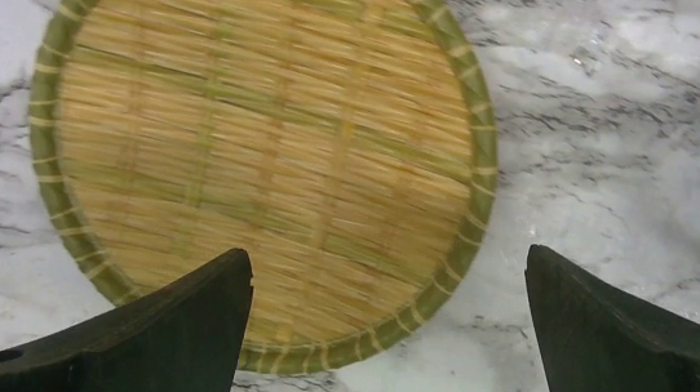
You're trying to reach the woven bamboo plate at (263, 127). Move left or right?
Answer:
left
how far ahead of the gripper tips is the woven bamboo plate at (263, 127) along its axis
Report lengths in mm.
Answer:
68
